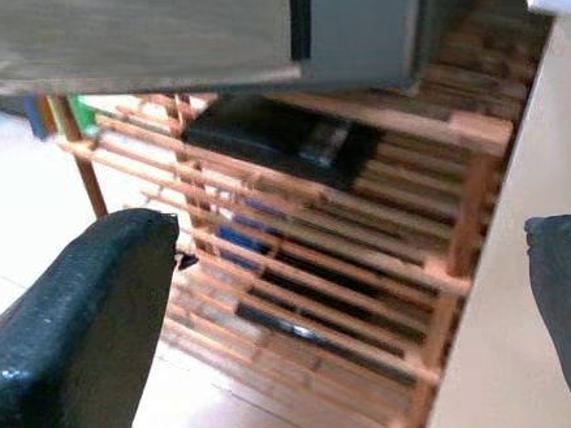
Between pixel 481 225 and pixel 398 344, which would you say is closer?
pixel 481 225

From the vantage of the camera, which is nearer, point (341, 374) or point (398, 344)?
point (398, 344)

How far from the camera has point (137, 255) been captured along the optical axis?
0.263 ft

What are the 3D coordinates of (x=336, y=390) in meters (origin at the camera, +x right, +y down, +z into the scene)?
(0.089, 0.309, 0.942)

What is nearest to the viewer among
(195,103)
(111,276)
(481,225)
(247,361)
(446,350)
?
(111,276)

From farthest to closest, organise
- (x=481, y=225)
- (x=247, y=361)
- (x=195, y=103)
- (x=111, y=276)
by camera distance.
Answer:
(x=247, y=361) > (x=195, y=103) > (x=481, y=225) > (x=111, y=276)

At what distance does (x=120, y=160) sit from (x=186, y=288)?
34.9 cm

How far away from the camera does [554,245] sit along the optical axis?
0.089 meters

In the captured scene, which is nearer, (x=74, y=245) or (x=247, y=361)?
(x=74, y=245)

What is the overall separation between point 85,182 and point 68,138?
0.087 meters

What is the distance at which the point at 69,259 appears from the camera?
0.244ft

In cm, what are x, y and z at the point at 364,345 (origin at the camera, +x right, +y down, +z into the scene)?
(11.3, 18.6, 75.7)

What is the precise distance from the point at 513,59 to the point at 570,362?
49.7 cm

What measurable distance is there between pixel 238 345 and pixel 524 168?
734 mm

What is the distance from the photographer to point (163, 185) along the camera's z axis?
77.6cm

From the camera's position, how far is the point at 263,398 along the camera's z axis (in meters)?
0.963

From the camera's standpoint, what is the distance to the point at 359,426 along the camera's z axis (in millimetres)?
915

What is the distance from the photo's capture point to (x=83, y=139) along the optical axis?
834 millimetres

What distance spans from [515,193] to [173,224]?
1.279 feet

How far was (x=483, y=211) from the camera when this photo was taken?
1.589 ft

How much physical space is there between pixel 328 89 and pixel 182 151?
0.351m

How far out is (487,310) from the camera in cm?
54.0

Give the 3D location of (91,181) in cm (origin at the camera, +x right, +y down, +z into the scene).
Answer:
(-31.8, -5.5, 88.1)
